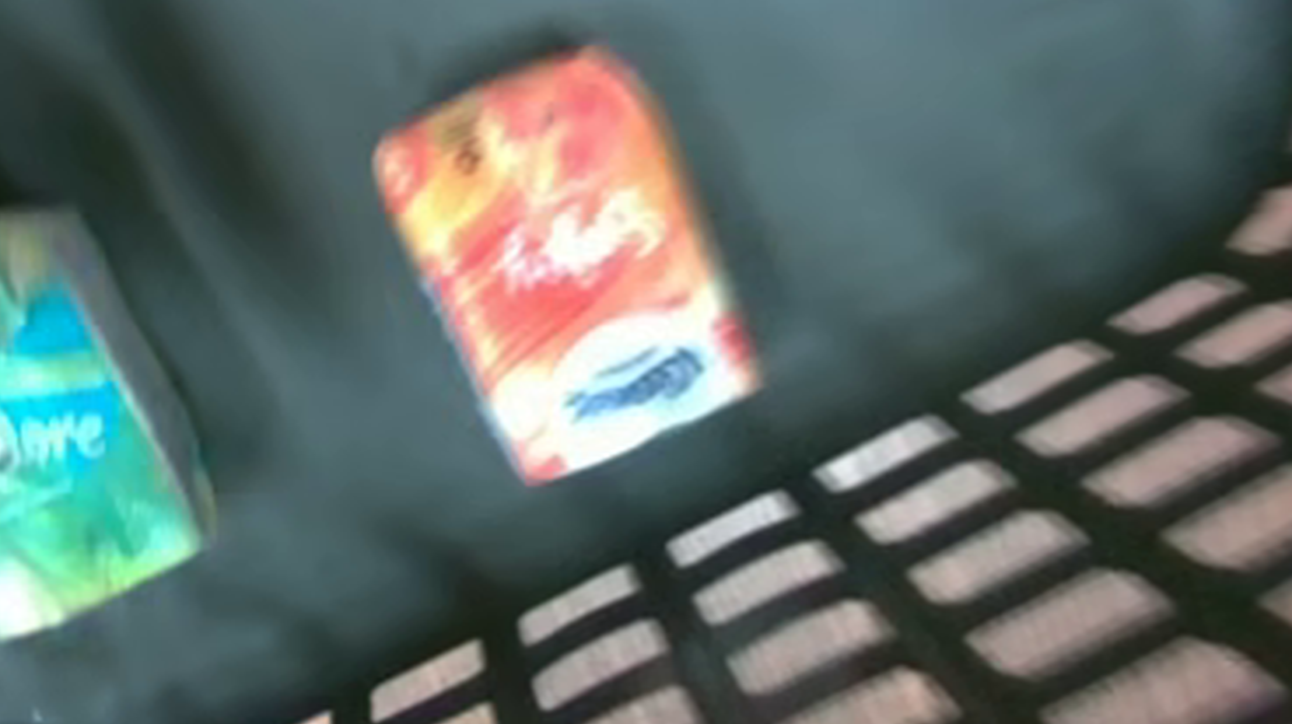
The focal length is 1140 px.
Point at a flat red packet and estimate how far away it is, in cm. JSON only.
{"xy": [565, 257], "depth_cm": 21.9}
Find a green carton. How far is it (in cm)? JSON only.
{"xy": [82, 459], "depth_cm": 22.0}
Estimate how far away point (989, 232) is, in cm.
25.3
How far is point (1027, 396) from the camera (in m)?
0.232
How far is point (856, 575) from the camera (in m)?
0.209
